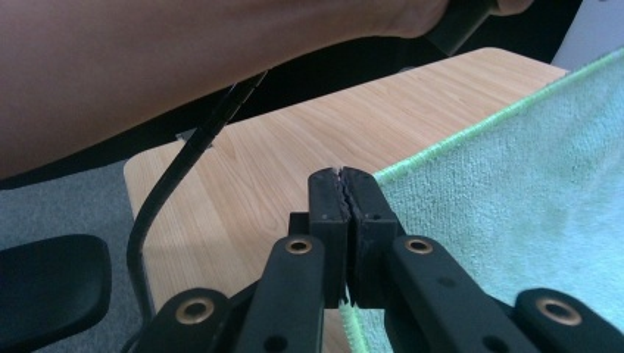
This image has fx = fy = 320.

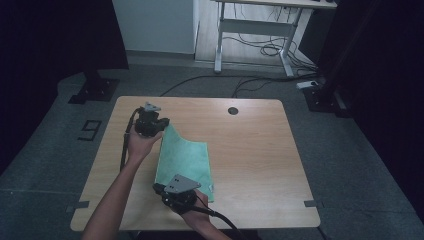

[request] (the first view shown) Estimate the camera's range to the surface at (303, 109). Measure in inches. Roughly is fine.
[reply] 16
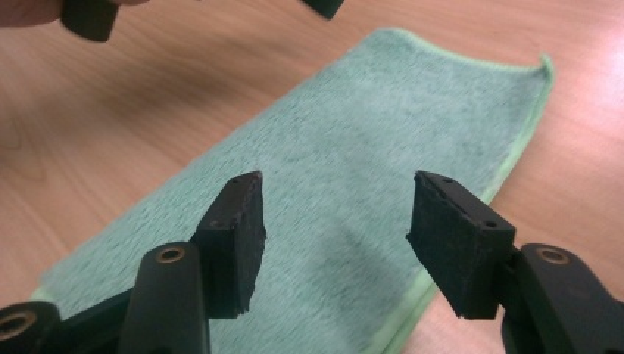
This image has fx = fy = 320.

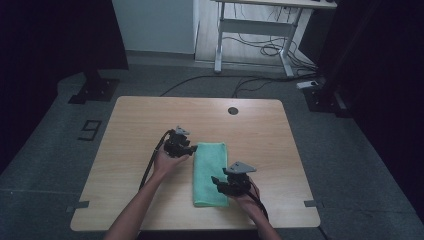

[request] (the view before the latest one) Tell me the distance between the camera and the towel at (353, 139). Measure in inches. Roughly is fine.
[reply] 7
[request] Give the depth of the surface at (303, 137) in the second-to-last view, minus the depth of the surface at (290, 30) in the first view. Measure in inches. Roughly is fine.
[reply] 2
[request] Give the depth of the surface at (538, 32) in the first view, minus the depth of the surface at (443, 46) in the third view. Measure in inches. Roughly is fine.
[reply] 41
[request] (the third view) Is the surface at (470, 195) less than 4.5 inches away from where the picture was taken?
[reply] Yes
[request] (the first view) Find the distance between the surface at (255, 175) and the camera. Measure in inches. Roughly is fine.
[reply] 12
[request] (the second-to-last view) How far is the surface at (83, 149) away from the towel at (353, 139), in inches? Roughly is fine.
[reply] 7
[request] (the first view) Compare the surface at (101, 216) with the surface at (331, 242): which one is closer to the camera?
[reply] surface at (331, 242)
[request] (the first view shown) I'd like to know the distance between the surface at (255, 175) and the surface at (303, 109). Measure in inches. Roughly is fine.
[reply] 5
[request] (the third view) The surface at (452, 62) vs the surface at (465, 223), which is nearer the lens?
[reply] surface at (465, 223)
